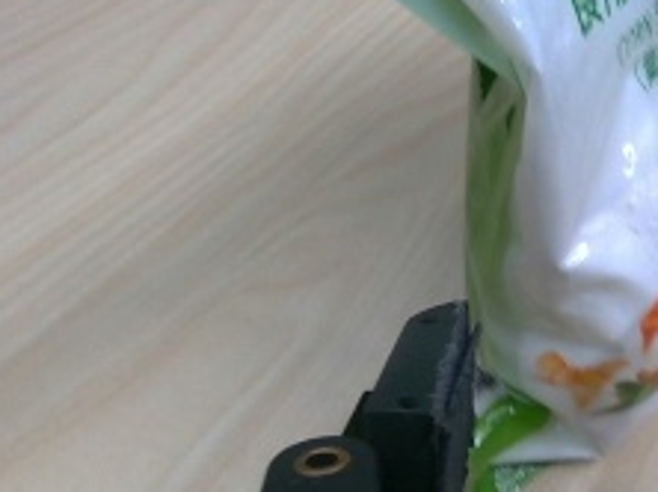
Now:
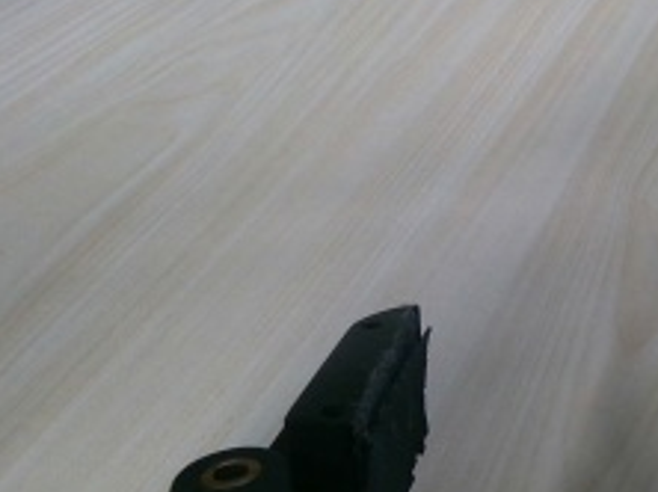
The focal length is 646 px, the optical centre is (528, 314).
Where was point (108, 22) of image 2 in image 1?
[211, 169]
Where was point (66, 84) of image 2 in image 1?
[166, 253]
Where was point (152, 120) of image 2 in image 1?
[264, 312]
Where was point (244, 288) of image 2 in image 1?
out of view
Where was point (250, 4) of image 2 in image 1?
[366, 156]
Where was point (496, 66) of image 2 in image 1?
hidden
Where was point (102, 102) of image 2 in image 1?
[206, 281]
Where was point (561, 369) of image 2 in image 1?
out of view
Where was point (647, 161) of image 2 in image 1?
out of view
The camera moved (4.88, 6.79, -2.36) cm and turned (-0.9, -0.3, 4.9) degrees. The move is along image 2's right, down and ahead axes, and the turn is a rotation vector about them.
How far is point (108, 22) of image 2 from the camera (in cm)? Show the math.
Match in image 1: (211, 169)
Lens distortion: small
With the camera's turn undone = (211, 169) rotated by (0.9, 0.3, -4.9) degrees = (202, 186)
Parallax in y = 186 - 22 = 164 px
Pixels from centre = 186 - 314 = -128 px
Depth = (focal length * move down - pixels from centre * move ahead) / parallax = (646 * 6.79 - (-128) * (-2.36)) / 164 = (4386.34 - 302.08) / 164 = 4084.26 / 164 = 24.9 cm
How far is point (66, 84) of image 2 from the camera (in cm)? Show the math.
Match in image 1: (166, 253)
Lens distortion: small
With the camera's turn undone = (166, 253) rotated by (0.9, 0.3, -4.9) degrees = (166, 274)
Parallax in y = 274 - 84 = 190 px
Pixels from centre = 274 - 314 = -40 px
Depth = (focal length * move down - pixels from centre * move ahead) / parallax = (646 * 6.79 - (-40) * (-2.36)) / 190 = (4386.34 - 94.4) / 190 = 4291.94 / 190 = 22.6 cm
